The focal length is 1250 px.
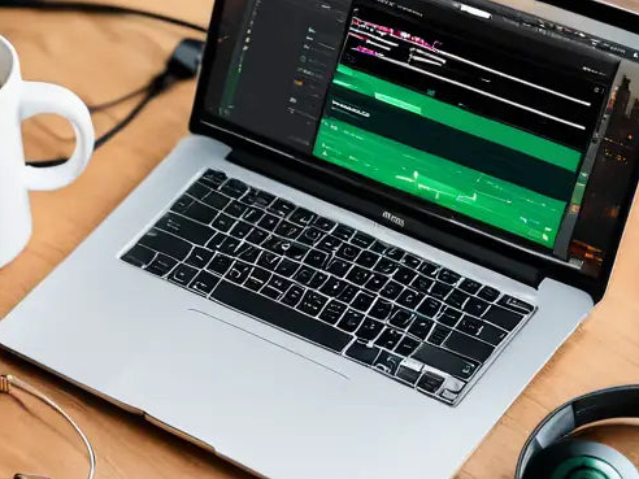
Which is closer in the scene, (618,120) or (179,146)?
(618,120)

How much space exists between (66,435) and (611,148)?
0.40m

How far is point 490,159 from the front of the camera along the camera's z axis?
0.86m

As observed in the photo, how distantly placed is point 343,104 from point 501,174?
0.40 ft

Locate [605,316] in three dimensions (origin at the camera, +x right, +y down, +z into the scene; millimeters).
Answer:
(200, 54, 894)

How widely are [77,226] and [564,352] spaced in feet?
1.18

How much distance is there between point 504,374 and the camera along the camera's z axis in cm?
82

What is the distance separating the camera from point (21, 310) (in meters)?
0.84

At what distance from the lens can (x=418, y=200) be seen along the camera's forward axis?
34.9 inches

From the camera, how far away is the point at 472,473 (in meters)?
0.79

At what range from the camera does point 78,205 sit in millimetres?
938

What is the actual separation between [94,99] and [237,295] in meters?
0.26

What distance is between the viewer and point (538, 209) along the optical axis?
86 cm

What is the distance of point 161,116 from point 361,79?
8.1 inches

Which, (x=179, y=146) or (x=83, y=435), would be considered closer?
(x=83, y=435)

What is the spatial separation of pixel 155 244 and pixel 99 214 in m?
0.07

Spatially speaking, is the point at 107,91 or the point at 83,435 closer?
the point at 83,435

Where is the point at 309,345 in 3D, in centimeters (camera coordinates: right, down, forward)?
(-1, 7, 83)

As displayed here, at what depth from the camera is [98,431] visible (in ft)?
2.59

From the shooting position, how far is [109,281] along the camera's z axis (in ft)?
2.83

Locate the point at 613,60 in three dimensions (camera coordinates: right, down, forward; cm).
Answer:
(19, -11, 81)
